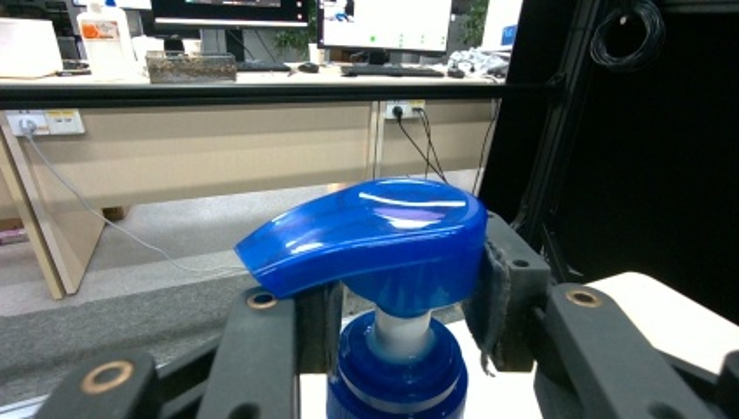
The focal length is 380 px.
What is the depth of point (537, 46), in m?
1.160
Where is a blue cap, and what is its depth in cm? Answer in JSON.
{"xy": [389, 236], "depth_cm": 7.4}
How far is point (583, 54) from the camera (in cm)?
112.6
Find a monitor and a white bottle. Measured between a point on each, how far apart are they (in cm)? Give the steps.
Monitor: at (368, 25), depth ~ 163.3 cm
White bottle: at (103, 23), depth ~ 106.7 cm
Difference across the image ~ 79.9 cm
Depth difference = 163.3 - 106.7 = 56.6 cm
Distance = sqrt(difference across the image**2 + depth difference**2) = sqrt(79.9**2 + 56.6**2) = 97.9 cm
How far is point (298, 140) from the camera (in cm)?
146.0
